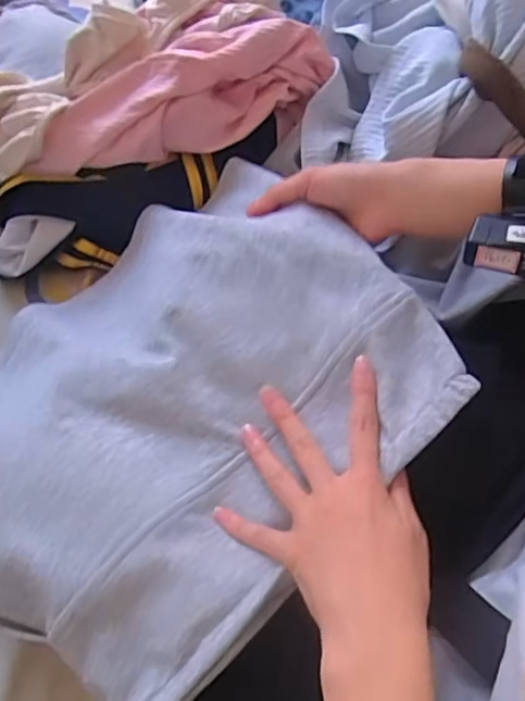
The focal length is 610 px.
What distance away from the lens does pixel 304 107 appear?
566mm

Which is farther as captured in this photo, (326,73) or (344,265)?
(326,73)

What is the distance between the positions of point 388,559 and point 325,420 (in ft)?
0.341

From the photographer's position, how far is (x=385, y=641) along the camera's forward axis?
0.975 feet

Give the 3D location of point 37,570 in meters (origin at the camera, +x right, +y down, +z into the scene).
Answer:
(-0.135, 0.131, 0.372)

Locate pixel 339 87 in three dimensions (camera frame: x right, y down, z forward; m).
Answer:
(0.070, -0.239, 0.544)

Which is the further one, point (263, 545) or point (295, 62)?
point (295, 62)

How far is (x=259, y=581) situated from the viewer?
364 mm

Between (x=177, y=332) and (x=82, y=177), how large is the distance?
200mm

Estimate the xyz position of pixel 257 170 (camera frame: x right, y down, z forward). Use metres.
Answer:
(-0.005, -0.154, 0.514)

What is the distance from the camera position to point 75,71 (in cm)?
50.3

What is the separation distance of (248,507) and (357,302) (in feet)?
0.502

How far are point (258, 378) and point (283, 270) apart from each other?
8.0 centimetres

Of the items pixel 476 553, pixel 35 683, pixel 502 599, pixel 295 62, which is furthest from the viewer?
pixel 295 62

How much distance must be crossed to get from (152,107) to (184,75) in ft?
0.134

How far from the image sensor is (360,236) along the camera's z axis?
1.449 ft

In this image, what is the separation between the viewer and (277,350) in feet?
1.403

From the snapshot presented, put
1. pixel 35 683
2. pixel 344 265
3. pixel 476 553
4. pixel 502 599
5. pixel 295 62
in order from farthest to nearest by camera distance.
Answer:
pixel 295 62 → pixel 35 683 → pixel 344 265 → pixel 476 553 → pixel 502 599

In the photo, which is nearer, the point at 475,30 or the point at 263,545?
the point at 263,545

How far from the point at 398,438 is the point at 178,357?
164 millimetres

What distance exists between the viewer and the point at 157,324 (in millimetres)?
449

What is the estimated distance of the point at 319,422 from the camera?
40.8cm

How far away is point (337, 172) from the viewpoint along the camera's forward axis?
0.440 m
